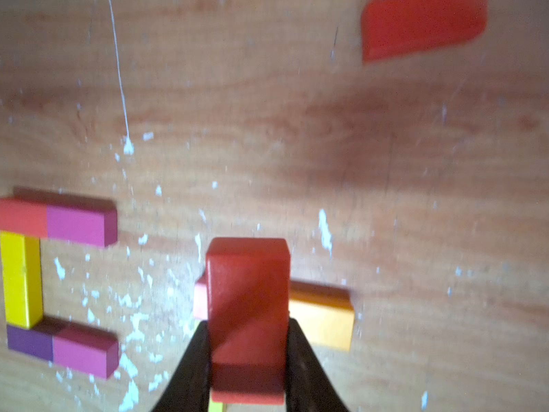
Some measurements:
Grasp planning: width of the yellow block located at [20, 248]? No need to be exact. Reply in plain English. The real-world width of the yellow block located at [20, 248] is close to 4 cm.
